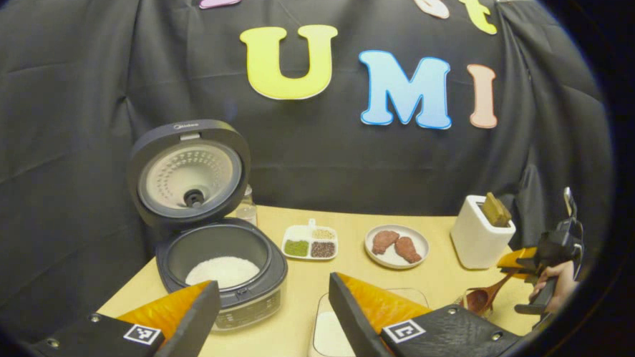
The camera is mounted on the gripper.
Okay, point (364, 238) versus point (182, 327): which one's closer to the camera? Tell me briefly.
The nearer one is point (182, 327).

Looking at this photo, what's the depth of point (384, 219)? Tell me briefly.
Roughly 91.9 cm from the viewpoint.

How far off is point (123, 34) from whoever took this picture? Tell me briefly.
58.1 cm.

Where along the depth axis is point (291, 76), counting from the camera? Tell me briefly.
Roughly 79.5 cm.

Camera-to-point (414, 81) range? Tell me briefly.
It's about 79.0 cm away.

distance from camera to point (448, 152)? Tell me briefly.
Around 90.3 cm.

